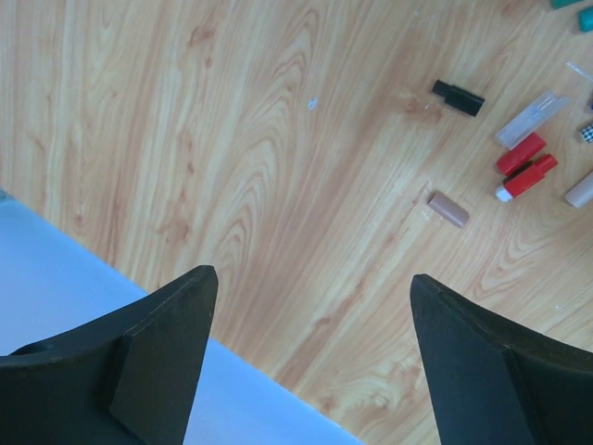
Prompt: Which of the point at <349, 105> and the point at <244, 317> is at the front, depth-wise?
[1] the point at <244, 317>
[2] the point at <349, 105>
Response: 2

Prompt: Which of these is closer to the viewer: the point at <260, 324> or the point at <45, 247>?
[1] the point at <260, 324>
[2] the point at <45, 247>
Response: 1

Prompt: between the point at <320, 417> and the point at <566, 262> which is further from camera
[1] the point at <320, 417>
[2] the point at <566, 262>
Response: 1

